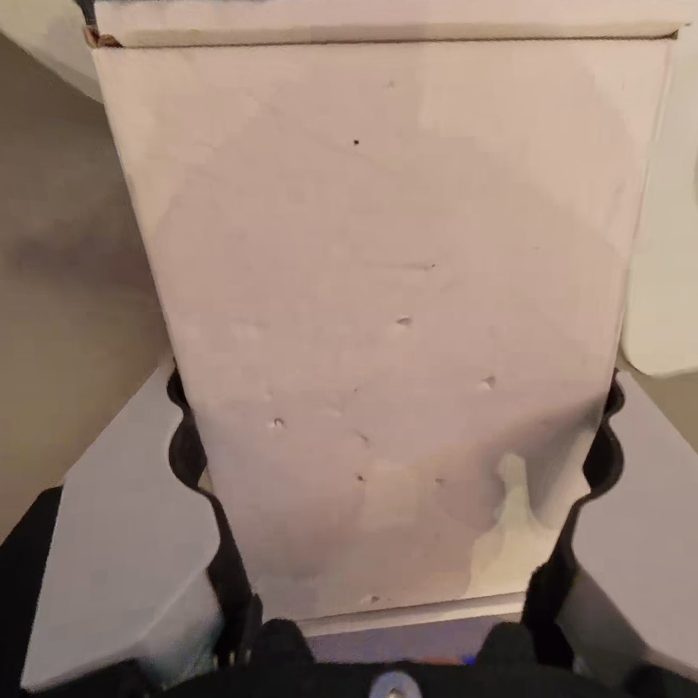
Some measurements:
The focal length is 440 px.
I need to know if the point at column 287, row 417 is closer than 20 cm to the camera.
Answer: yes
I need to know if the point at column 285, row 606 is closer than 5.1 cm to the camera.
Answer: no
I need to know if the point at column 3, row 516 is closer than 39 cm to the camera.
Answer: yes
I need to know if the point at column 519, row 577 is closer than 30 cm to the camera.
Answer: yes
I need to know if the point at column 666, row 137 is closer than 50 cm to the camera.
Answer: yes
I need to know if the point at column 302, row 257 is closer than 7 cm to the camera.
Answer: no
